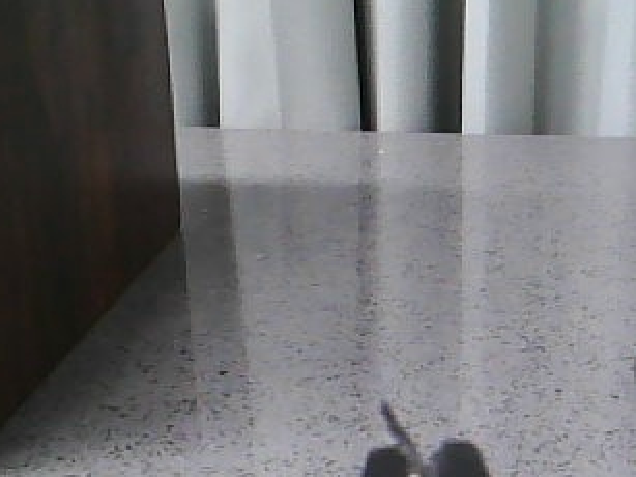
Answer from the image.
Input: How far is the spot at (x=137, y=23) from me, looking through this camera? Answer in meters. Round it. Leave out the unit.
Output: 0.48
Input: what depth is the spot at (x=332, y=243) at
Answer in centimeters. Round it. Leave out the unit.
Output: 53
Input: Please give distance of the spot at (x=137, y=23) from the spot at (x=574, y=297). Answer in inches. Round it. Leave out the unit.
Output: 9
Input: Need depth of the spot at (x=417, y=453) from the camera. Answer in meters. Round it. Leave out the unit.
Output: 0.33
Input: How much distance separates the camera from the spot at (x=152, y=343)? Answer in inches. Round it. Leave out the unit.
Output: 17
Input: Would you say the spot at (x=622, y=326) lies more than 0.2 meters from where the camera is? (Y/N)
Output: Y.
